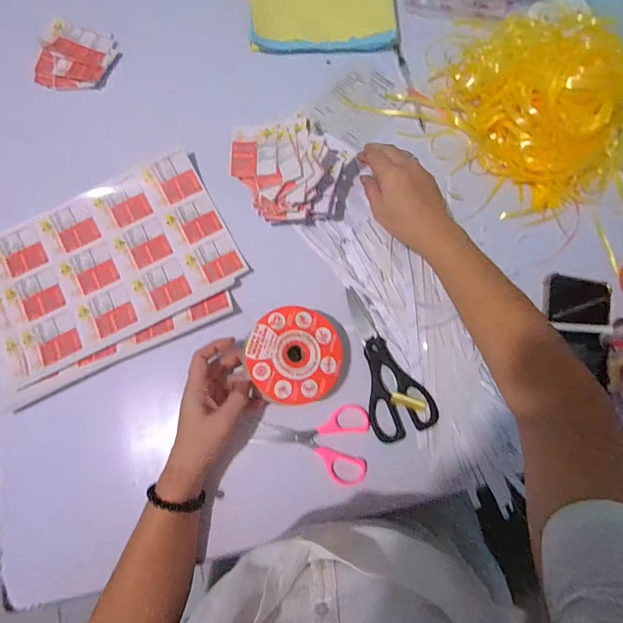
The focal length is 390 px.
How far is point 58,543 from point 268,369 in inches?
13.27

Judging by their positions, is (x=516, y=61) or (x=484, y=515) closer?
(x=484, y=515)

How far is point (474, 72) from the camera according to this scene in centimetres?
55.9

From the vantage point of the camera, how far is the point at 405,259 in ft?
1.62

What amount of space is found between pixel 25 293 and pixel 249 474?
0.37 m

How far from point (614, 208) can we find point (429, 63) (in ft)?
1.09

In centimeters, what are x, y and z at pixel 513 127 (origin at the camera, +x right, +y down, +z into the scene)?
(26.4, -24.0, 50.5)

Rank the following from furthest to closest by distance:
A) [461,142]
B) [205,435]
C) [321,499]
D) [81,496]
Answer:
[461,142] → [81,496] → [321,499] → [205,435]

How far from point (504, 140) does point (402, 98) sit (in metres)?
0.16

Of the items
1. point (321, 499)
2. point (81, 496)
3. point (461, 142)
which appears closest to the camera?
point (321, 499)

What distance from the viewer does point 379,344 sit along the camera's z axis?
479 mm

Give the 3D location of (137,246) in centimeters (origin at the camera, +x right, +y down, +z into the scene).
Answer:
(-23.4, -8.7, 51.8)

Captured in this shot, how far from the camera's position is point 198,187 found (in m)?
0.54

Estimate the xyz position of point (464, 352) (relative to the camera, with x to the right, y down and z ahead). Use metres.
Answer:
(0.183, 0.050, 0.463)

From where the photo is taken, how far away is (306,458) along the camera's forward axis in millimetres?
454

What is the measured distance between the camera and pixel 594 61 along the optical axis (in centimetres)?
44.6

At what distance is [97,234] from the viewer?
0.52 meters

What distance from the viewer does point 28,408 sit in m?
0.46

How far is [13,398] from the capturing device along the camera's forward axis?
0.46 meters

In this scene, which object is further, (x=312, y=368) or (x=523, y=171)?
(x=523, y=171)

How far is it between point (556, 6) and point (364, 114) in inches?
12.78

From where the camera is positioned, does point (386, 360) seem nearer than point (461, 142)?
Yes

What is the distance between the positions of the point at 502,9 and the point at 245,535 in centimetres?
80.9
